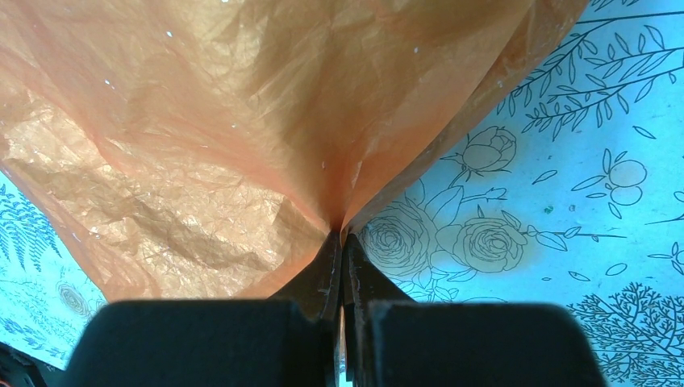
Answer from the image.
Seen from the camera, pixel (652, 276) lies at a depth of 0.124 metres.
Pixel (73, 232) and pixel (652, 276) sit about 0.309 metres from each other.
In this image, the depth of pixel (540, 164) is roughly 0.123 metres.
